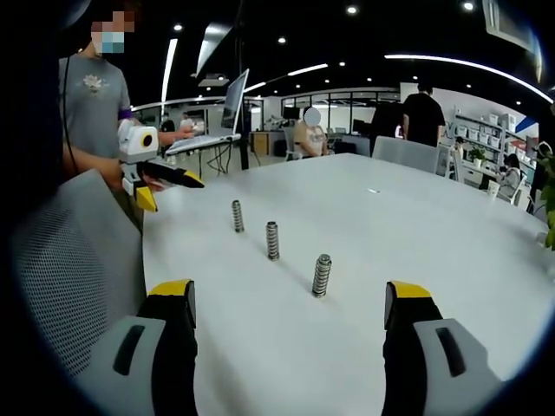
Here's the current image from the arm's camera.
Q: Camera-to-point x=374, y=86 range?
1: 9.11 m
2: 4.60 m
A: 2
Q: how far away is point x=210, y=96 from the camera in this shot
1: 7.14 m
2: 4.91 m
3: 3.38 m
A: 2
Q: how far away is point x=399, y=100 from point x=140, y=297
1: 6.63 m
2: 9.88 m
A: 1
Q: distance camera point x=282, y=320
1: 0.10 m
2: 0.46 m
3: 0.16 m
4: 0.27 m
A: 3
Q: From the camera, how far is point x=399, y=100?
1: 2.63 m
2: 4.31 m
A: 2
